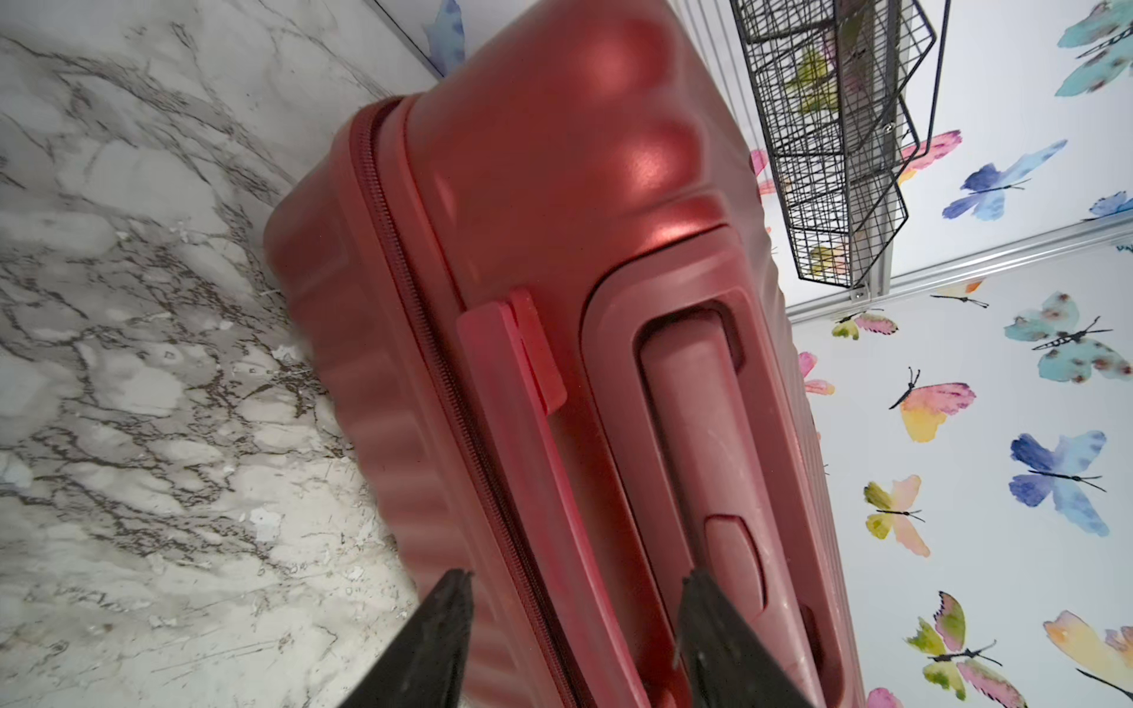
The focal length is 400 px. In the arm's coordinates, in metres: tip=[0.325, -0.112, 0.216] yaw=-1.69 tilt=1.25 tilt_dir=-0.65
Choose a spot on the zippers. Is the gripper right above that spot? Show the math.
Zippers: pixel (423, 320)
Where the gripper would land: (228, 586)
Offset right in the image ≈ -0.017 m, after correcting for the viewing angle (in raw pixels, the point is right of the landing spot)
Offset up in the image ≈ 0.082 m
Image right, in the arm's axes = (cos(yaw), sin(yaw)) = (cos(-1.69), sin(-1.69)) = (-0.119, -0.993)
Image up, in the arm's axes = (-sin(yaw), cos(yaw)) = (0.993, -0.119)
Move = offset right × image right + offset up × image up = -0.017 × (-0.119, -0.993) + 0.082 × (0.993, -0.119) = (0.083, 0.007) m
Target = tip + move = (0.325, -0.112) + (0.083, 0.007) = (0.408, -0.105) m
Distance to move = √(0.083² + 0.007²) = 0.083 m
Lined up (within 0.02 m)? 0.083 ≥ 0.02, so no
